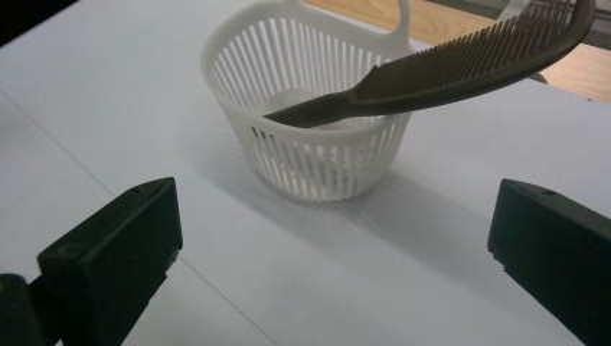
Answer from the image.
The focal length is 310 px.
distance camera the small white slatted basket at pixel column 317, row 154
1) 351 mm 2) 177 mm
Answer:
2)
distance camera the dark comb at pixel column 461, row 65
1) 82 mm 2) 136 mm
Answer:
2)
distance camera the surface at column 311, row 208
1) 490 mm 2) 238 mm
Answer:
2)
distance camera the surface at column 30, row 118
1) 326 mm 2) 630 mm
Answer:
1)
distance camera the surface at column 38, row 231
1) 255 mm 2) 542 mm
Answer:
1)
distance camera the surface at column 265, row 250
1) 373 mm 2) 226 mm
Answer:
2)
